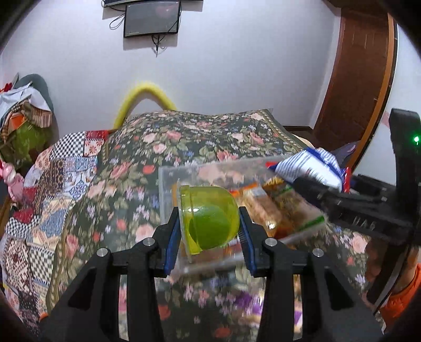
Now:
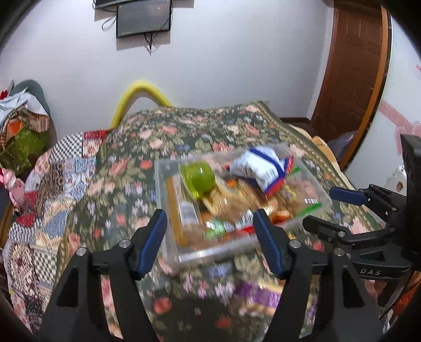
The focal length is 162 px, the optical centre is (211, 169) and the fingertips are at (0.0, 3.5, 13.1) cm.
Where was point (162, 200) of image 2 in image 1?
[164, 207]
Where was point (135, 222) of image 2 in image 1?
[136, 228]
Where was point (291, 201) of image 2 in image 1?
[294, 214]
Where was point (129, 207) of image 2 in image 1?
[129, 212]
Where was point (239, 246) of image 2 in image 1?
[241, 257]
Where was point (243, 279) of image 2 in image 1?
[244, 291]
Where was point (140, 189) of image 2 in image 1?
[142, 194]
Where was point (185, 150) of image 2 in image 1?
[189, 156]
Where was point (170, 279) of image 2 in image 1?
[170, 288]
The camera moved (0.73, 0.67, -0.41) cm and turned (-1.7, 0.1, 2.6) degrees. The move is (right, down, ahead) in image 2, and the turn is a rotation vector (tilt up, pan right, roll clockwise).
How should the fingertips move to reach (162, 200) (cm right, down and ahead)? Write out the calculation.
Match in image 1: (164, 207)
Lens distortion: small
With the camera's turn undone = (164, 207) rotated by (1.7, -0.1, -2.6) degrees = (166, 204)
Shift in x = 166 - 162 = 4 px, too small to triangulate
Depth by eye: about 20.0 cm
Right of the camera: about -6.3 cm
Down from the camera: about 4.0 cm
From the fingertips = (right, down, depth) - fingertips = (-6.3, 4.0, 20.0) - (0.0, 3.5, 13.1) = (-6.3, 0.5, 6.9) cm
If I closed now, would that point be between the fingertips? no
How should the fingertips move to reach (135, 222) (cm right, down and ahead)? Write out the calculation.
Match in image 1: (136, 228)
Lens distortion: too large to triangulate
Depth by eye: about 24.4 cm
Right of the camera: about -12.8 cm
Down from the camera: about 8.9 cm
From the fingertips = (right, down, depth) - fingertips = (-12.8, 8.9, 24.4) - (0.0, 3.5, 13.1) = (-12.8, 5.4, 11.3) cm
If I closed now, would that point be between the fingertips? no
